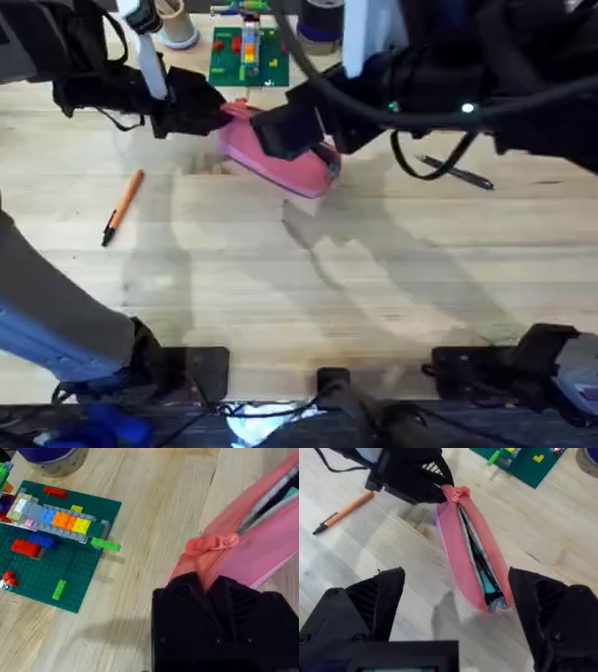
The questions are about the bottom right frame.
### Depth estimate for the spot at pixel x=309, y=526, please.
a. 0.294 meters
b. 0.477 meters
b

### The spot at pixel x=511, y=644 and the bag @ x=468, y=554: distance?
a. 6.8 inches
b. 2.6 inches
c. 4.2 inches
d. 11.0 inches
a

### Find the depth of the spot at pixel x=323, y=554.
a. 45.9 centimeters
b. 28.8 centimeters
a

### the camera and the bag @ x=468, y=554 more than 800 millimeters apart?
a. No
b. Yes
a

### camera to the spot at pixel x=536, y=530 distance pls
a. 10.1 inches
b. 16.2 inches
b

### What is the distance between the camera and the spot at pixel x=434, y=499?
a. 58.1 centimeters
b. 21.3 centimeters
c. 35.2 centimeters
c

